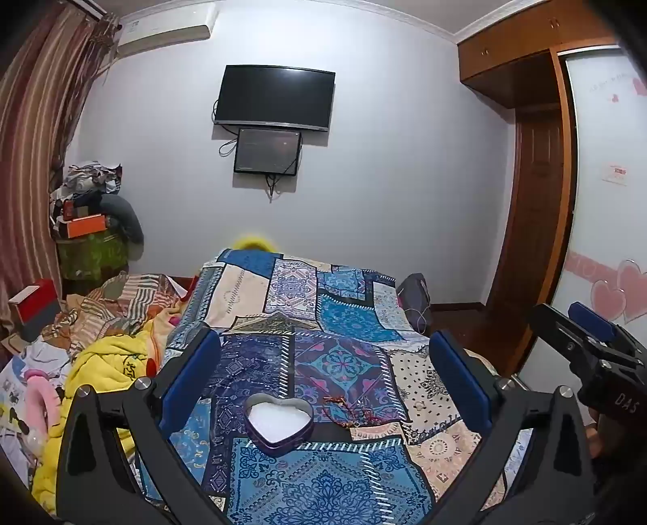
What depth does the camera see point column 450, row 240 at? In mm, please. About 1848 mm
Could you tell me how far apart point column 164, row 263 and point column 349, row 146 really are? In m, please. About 1.528 m
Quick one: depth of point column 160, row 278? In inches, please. About 38.2 in
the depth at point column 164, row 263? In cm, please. About 153.3 cm
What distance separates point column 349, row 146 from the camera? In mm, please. About 1516 mm
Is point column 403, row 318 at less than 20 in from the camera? No
